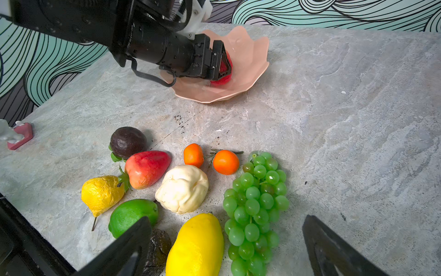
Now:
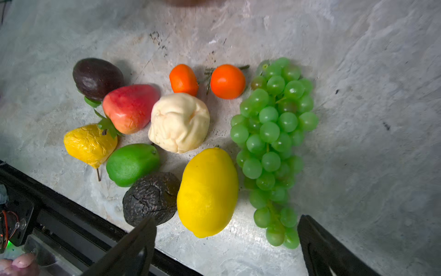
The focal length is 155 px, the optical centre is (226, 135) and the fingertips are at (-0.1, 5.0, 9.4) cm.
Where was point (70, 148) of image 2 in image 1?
[86, 193]
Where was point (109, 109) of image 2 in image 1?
[131, 166]
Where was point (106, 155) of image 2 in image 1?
[111, 205]
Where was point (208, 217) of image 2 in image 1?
out of view
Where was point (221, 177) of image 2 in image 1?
[210, 241]
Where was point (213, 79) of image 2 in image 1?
[215, 159]
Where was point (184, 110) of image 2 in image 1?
[191, 179]
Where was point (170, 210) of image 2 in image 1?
[158, 269]
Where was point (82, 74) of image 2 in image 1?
[119, 137]
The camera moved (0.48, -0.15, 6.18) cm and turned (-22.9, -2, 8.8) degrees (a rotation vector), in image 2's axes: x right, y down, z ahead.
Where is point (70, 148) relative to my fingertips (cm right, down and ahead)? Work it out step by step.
Same point in image 1: (86, 193)
Lens distortion: small
Without the rotation = (86, 193) rotated by (22.9, 2, -8.8) degrees = (111, 146)
Shift in x = 111 - 70 = 41 px
Pixels from centre = 111 - 226 = -115 px
Depth = (focal length * move right - pixels from centre * move ahead) / shift = (155 * 0.48 - (-115) * 6.18) / 41 = (74.4 - (-710.7)) / 41 = 785.1 / 41 = 19.1 cm
Right of the camera ≈ -19.3 cm
Down from the camera ≈ 1.4 cm
Offset = (right, down, depth) - fingertips = (-19.3, 1.4, 19.1) - (-0.1, 5.0, 9.4) = (-19.2, -3.6, 9.7) cm
Between the fingers? no
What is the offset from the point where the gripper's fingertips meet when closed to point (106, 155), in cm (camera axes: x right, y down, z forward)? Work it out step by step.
Same point in image 1: (111, 205)
Lens distortion: small, but non-square pixels can throw off triangulation
Estimated depth ≈ 22.1 cm
Right of the camera ≈ -17.2 cm
Down from the camera ≈ 2.6 cm
Offset = (right, down, depth) - fingertips = (-17.2, 2.6, 22.1) - (-0.1, 5.0, 9.4) = (-17.1, -2.4, 12.7) cm
Between the fingers? no
